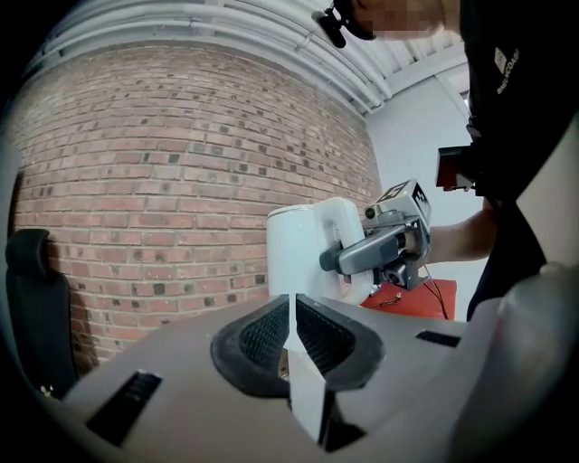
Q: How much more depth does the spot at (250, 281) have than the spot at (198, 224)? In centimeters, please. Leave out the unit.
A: 8.4
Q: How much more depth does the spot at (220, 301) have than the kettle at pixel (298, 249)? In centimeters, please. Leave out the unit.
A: 24.1
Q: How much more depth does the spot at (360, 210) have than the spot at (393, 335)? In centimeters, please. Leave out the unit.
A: 93.7
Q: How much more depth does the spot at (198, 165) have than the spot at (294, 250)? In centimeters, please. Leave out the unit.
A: 22.9
